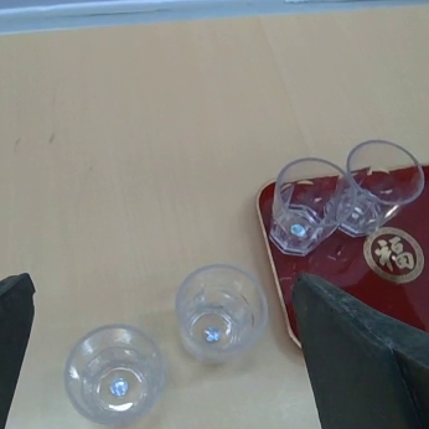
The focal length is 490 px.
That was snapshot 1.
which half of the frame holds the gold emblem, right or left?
right

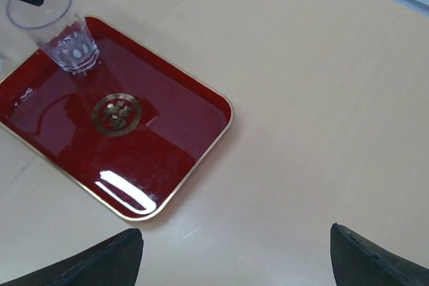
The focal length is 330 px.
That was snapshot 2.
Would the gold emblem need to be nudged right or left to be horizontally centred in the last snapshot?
right

